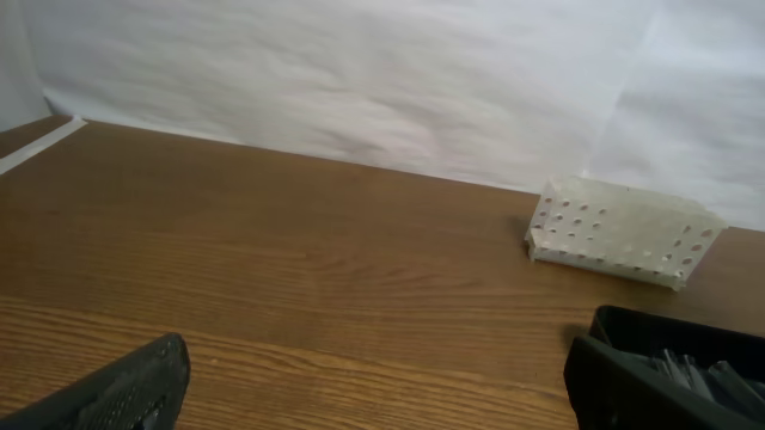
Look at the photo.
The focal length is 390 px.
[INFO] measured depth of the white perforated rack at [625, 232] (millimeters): 450
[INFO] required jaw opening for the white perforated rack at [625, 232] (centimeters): 10
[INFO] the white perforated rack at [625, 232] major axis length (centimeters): 20
